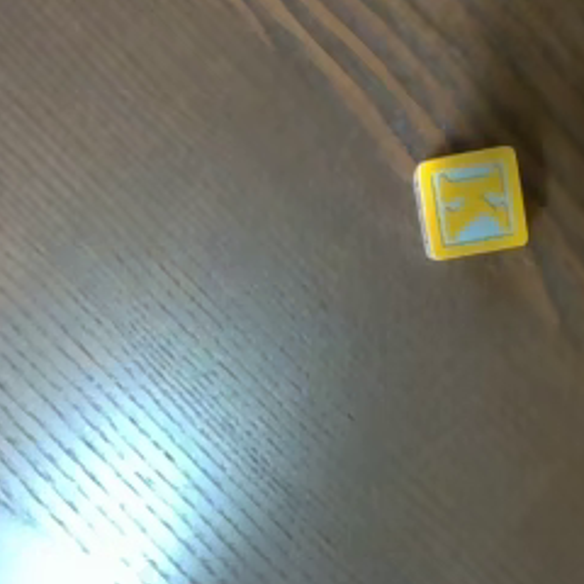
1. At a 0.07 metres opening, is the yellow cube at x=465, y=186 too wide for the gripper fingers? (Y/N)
N
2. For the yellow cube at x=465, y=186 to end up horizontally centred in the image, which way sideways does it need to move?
Left
